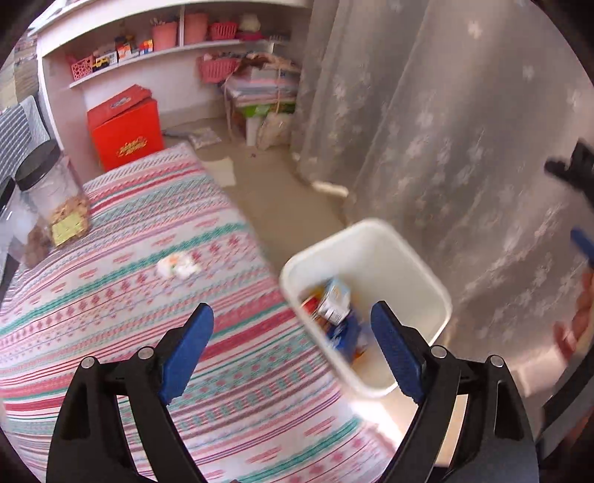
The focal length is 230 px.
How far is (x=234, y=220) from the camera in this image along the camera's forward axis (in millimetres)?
336

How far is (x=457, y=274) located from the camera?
38.4 centimetres

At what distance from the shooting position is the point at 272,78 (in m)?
0.676

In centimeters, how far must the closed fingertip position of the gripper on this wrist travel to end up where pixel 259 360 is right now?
14.1

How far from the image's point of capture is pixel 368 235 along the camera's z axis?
38.2cm

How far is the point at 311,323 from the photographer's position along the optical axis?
26.2cm

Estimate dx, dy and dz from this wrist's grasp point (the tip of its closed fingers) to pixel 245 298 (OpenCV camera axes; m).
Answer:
(-0.057, 0.030, 0.138)

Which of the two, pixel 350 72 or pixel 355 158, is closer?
pixel 350 72

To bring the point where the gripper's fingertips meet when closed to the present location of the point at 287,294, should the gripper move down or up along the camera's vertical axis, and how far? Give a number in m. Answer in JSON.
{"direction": "down", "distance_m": 0.026}

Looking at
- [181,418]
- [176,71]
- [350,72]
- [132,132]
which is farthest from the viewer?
[176,71]

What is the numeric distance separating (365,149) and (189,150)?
48.1 centimetres

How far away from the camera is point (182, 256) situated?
25.3 centimetres

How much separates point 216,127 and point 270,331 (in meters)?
1.041

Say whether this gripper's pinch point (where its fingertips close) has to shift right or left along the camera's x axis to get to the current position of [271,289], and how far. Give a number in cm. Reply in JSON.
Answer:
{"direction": "left", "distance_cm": 2.6}

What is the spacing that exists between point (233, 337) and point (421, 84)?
0.516 meters

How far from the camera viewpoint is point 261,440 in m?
0.177

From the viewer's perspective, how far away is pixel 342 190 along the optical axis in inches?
30.55

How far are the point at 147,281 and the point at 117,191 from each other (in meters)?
0.212

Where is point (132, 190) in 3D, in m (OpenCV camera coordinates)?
(-0.294, -0.102, 0.336)

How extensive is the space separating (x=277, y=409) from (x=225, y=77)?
3.547 feet

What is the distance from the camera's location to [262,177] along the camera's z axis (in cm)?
79.4

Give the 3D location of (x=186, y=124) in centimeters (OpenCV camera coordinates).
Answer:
(-54.1, -62.2, 96.5)

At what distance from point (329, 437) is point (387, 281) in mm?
300

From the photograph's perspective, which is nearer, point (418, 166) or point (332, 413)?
point (332, 413)

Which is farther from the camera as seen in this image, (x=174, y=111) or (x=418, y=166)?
(x=174, y=111)

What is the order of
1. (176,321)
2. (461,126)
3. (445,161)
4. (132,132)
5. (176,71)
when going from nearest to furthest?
1. (176,321)
2. (461,126)
3. (445,161)
4. (132,132)
5. (176,71)

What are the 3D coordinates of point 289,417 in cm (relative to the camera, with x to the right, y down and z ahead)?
(-0.3, 18.6, 19.7)
